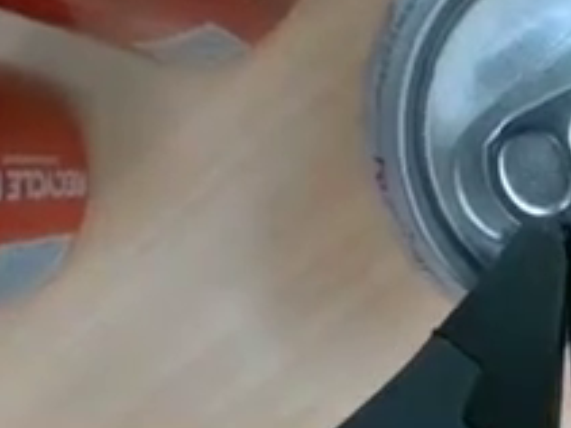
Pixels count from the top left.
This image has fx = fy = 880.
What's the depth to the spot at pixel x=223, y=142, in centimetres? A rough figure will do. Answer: 24
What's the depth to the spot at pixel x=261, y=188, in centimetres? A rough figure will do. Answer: 23
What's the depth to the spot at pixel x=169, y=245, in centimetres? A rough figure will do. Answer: 24
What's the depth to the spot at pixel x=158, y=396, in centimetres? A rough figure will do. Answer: 24
